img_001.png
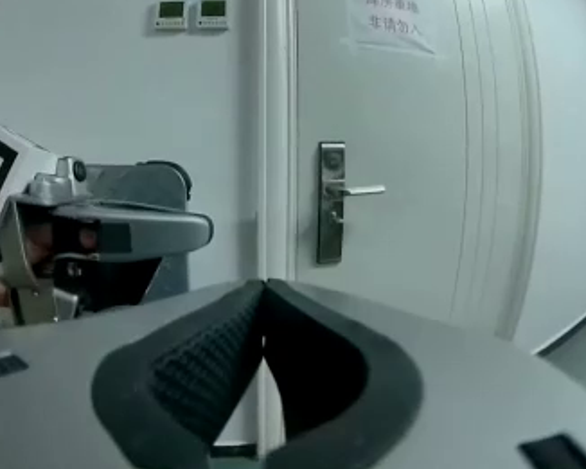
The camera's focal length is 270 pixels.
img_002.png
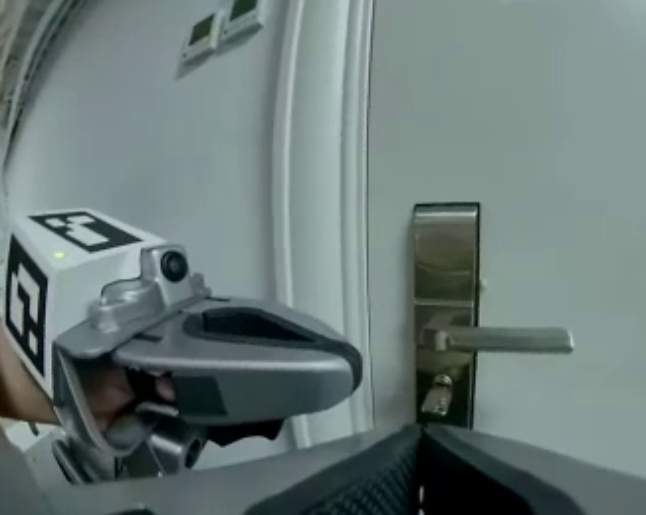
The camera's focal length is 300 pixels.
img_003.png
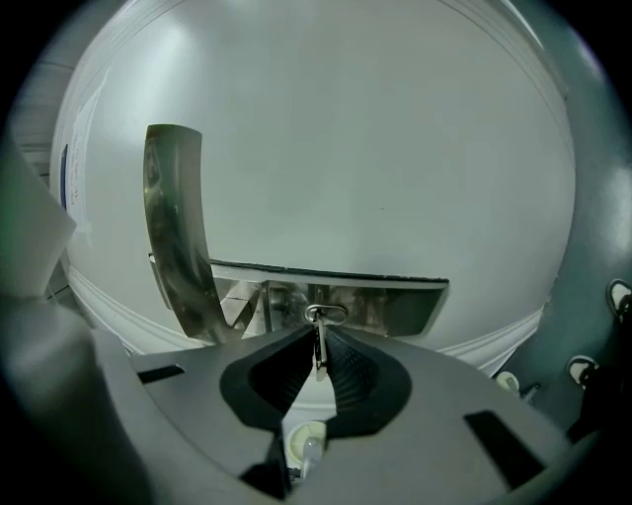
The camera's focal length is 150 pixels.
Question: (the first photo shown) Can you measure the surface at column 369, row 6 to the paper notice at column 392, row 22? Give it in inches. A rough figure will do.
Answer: Approx. 4 inches.

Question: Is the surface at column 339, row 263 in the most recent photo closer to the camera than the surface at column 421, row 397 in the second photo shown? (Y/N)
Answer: Y.

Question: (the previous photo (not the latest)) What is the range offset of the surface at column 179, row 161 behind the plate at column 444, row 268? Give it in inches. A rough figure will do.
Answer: Approx. 10 inches.

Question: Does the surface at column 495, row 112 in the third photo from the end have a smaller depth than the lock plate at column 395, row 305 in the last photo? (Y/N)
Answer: N.

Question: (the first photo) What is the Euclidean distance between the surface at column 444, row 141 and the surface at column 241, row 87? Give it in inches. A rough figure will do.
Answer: Approx. 26 inches.

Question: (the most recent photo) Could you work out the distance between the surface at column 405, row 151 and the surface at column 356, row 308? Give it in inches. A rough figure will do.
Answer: Approx. 6 inches.

